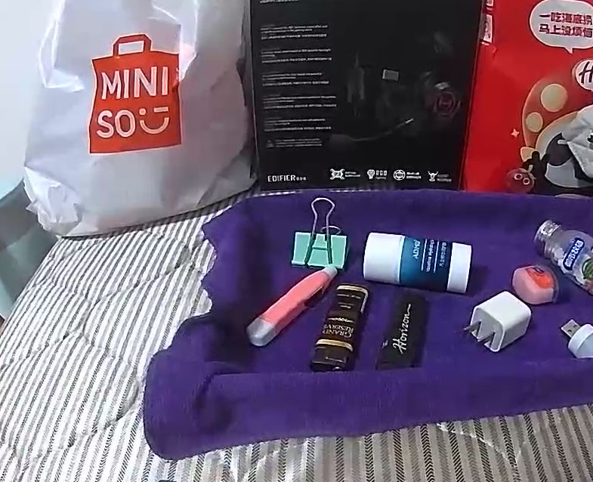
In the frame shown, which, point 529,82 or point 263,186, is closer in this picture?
point 529,82

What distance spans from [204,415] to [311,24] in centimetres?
34.0

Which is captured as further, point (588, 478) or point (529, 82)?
point (529, 82)

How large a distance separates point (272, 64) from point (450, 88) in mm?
168

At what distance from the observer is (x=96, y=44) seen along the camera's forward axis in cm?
36.1

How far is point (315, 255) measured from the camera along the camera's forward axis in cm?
36.1

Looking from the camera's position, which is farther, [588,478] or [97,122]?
[97,122]

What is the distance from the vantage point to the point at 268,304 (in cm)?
33.0

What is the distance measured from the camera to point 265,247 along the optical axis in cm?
37.8

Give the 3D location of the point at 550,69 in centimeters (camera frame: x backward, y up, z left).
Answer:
(-37.2, 17.7, -22.4)

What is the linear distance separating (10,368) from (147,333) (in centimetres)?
12.6

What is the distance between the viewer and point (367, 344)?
28.8 cm

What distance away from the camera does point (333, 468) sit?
220 millimetres

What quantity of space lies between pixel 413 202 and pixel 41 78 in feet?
1.251

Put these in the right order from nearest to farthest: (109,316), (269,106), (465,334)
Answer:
1. (465,334)
2. (109,316)
3. (269,106)

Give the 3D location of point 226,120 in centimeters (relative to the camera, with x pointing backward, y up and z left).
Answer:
(-43.2, 11.6, 6.9)

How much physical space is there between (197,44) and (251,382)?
0.283 metres

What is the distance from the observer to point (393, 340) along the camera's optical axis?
10.80 inches

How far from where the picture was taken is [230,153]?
459mm

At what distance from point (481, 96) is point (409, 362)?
283 mm

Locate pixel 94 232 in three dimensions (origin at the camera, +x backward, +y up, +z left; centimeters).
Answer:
(-44.9, 1.9, 20.9)

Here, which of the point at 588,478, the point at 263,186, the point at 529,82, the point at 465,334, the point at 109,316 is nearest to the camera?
the point at 588,478

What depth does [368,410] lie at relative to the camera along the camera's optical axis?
0.229 metres
